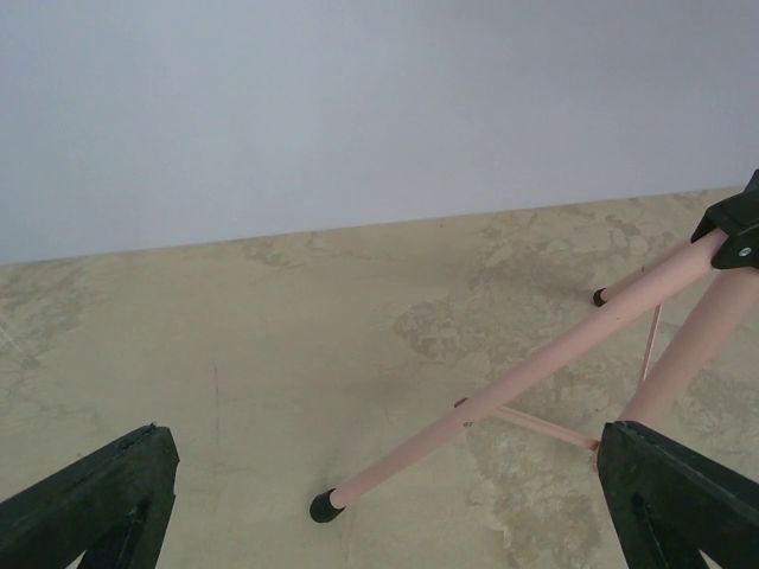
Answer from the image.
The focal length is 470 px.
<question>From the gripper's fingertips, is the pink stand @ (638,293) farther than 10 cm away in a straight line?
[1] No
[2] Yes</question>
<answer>[2] Yes</answer>
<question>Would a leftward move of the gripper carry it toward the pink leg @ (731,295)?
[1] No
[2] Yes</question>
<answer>[1] No</answer>
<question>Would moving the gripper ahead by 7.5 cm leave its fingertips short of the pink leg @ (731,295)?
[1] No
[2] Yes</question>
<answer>[2] Yes</answer>
